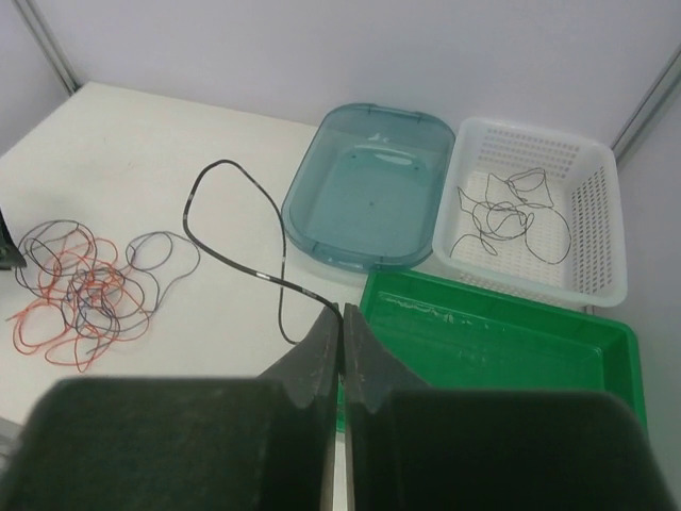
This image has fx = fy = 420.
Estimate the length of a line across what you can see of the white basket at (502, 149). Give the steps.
Actual size ≈ 26.8 cm
Opposite edges: (444, 192), (622, 233)
Size in the image = √((622 − 444)² + (233 − 192)²) = 183 px
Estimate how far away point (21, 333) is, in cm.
61.6
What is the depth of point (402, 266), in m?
0.606
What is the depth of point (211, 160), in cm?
84.0
